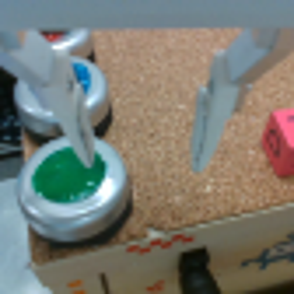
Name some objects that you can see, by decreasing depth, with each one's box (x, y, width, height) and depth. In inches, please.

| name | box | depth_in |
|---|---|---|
| black knob | [178, 248, 42, 46] | 11.5 |
| pink cube | [262, 108, 32, 67] | 10.2 |
| green push button | [32, 147, 73, 56] | 8.7 |

